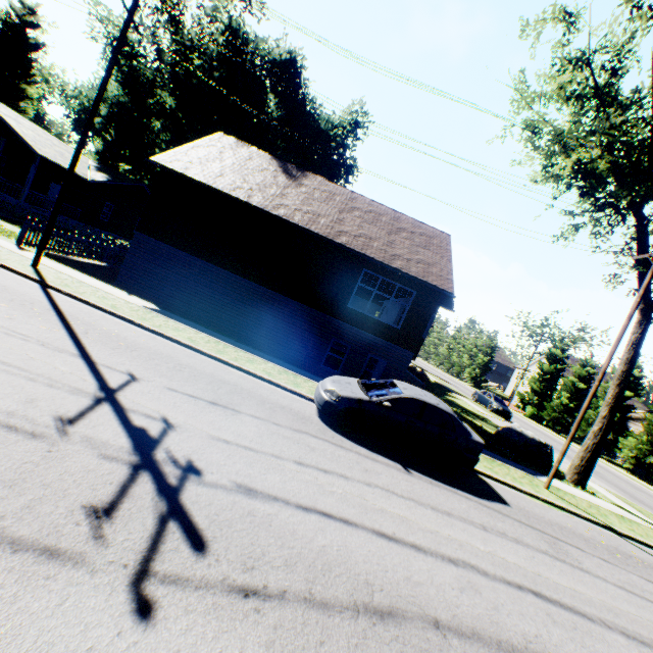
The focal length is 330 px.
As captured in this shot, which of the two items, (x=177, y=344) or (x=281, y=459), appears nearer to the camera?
(x=281, y=459)

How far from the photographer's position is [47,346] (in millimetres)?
6211

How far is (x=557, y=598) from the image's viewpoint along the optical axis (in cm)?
532

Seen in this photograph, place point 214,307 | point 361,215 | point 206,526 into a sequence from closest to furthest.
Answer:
point 206,526
point 214,307
point 361,215

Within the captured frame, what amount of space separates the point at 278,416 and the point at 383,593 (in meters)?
4.39

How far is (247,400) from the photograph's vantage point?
791cm

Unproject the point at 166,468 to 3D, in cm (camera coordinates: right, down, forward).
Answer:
(-213, 190, 435)

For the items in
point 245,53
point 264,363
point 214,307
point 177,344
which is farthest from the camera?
point 245,53

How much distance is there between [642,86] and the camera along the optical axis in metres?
14.4

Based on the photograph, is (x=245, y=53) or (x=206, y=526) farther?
(x=245, y=53)

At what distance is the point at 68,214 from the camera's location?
26734 millimetres

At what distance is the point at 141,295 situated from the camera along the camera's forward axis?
16.4 meters

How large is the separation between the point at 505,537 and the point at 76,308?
11921mm

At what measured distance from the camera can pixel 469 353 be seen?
2704 inches

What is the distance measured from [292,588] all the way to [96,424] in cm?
339

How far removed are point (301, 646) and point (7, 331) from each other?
23.5 ft

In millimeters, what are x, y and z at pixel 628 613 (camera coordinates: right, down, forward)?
(5360, 5106, 5805)

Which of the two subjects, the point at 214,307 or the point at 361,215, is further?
the point at 361,215

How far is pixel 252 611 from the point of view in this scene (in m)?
3.00

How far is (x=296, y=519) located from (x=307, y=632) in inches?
57.7

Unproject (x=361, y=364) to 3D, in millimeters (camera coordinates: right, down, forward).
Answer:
(1789, 1945, 16594)

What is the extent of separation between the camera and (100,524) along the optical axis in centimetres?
318

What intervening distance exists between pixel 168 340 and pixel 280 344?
278 inches
